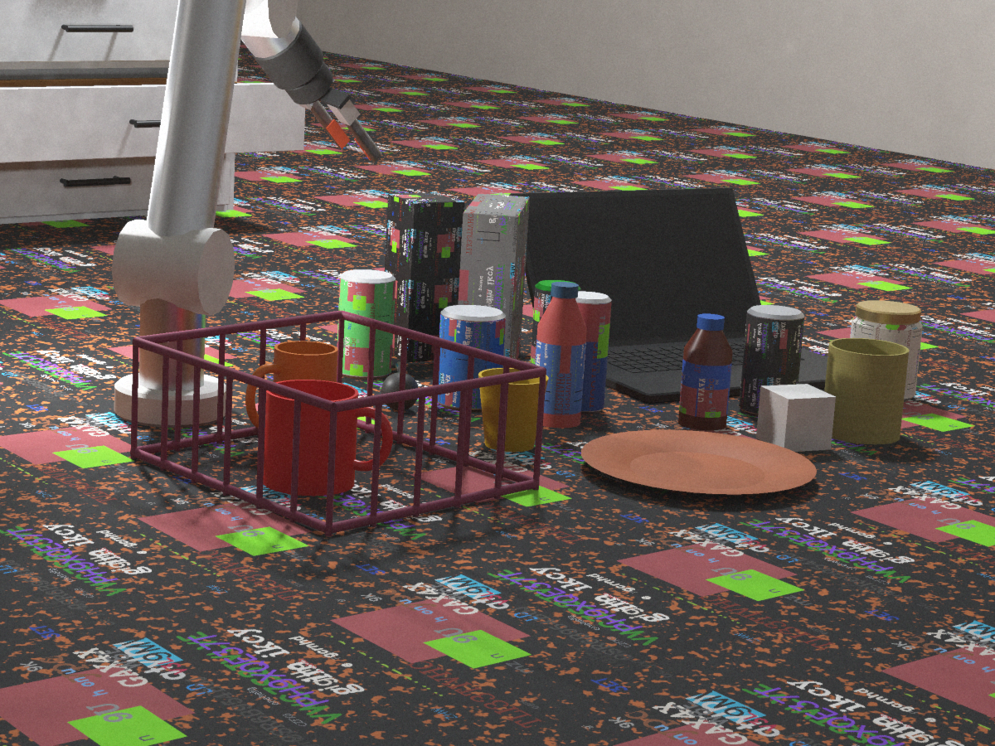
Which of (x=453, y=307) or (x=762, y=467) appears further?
(x=453, y=307)

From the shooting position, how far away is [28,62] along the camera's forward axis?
11.126 ft

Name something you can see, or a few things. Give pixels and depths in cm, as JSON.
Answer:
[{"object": "laptop", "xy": [652, 276], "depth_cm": 279.5}, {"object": "bottle", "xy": [562, 356], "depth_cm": 234.1}]

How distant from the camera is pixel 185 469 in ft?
6.82

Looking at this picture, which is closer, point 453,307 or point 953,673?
point 953,673

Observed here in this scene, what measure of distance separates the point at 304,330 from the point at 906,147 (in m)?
3.10

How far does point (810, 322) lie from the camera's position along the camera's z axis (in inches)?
118.86

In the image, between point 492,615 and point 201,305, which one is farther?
point 201,305

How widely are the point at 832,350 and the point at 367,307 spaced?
0.55 metres

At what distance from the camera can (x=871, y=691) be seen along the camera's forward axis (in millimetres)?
1633

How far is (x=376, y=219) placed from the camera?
3685mm

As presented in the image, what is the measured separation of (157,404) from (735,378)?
0.73 metres

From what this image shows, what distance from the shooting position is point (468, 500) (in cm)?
204.6

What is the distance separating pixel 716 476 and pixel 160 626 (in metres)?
0.71

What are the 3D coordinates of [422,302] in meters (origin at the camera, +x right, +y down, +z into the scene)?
(-0.092, -0.087, 2.619)

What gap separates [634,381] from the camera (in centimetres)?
254.7

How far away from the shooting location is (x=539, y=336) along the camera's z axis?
235.3cm

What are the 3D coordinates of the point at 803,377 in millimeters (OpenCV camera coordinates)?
(377, 6, 2622)
